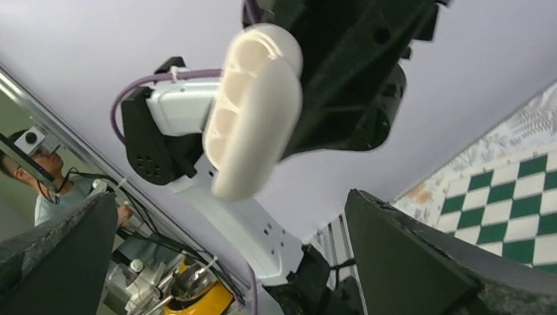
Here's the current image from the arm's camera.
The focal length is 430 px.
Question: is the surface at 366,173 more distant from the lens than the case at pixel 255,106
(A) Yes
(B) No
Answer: A

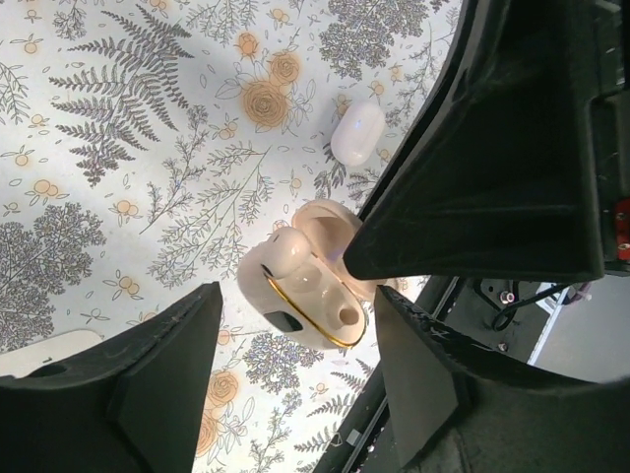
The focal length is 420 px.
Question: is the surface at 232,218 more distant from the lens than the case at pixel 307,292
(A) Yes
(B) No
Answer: A

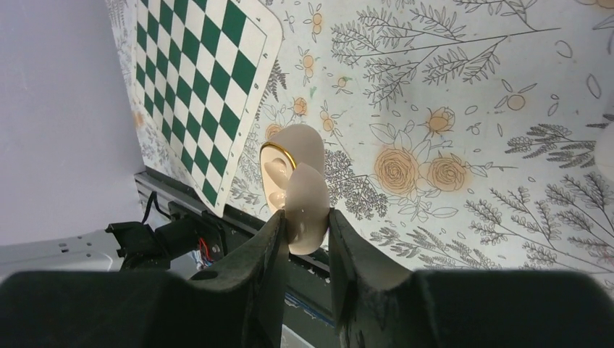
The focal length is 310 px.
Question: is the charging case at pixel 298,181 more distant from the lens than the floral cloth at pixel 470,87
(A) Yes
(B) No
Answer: B

